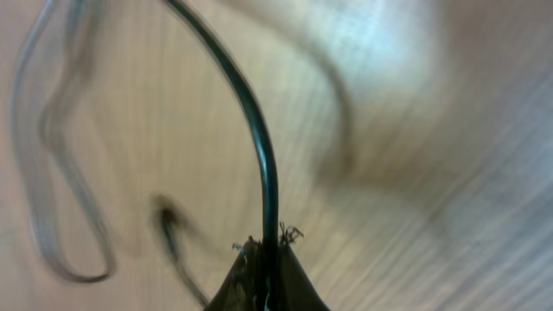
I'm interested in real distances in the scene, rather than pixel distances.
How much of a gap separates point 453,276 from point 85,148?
24.7cm

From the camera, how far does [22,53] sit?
0.665 ft

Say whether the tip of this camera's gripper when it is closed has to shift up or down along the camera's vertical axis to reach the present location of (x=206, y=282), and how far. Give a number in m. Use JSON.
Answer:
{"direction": "down", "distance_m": 0.060}

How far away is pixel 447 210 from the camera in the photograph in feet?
0.359

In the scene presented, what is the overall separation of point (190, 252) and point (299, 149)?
0.415 ft

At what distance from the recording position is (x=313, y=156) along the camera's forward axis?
12.7cm

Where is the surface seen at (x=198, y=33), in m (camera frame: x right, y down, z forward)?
(-0.035, -0.056, 0.130)

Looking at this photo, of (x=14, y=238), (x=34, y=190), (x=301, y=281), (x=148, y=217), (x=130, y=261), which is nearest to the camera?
(x=301, y=281)

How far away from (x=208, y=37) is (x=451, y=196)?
12.2 centimetres

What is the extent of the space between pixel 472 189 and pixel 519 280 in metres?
0.042

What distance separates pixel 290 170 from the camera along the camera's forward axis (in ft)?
0.445

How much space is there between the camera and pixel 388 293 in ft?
0.450

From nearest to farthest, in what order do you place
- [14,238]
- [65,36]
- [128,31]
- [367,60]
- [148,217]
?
[367,60]
[128,31]
[65,36]
[148,217]
[14,238]

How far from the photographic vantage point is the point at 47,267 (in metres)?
0.372

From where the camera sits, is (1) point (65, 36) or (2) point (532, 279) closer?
(2) point (532, 279)

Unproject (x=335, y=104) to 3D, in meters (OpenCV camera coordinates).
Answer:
(0.025, -0.020, 0.113)

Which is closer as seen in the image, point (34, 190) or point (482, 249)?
point (482, 249)

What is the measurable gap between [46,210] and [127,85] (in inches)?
9.03

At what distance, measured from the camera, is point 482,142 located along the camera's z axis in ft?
0.313

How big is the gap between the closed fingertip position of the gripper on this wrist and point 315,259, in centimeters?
6.4

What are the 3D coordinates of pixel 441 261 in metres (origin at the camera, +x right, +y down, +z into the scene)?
(0.072, 0.046, 0.118)

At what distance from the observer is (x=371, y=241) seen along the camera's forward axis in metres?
0.130

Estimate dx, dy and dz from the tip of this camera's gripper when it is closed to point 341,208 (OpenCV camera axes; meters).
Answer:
(0.032, -0.009, 0.036)

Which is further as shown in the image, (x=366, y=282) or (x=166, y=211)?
(x=166, y=211)

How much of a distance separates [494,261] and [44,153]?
12.83 inches

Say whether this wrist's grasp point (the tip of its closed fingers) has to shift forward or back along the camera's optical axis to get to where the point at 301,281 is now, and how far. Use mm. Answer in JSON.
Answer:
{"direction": "back", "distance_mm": 29}

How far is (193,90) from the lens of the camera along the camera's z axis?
143mm
